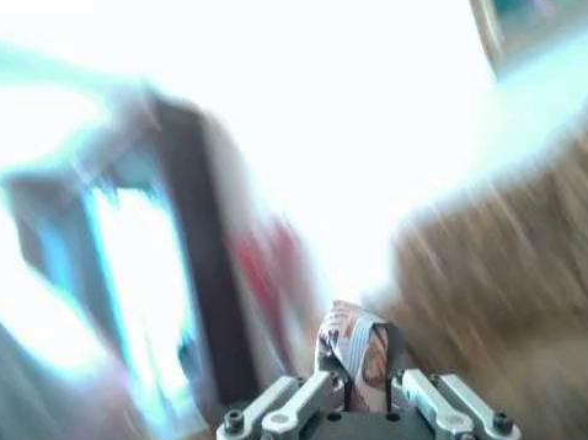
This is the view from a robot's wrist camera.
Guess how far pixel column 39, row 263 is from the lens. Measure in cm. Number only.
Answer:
330.1
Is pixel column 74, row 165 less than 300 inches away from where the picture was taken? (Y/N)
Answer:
Y
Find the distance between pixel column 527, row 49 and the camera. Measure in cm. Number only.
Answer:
181.0
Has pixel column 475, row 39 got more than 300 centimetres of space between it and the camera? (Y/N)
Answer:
N
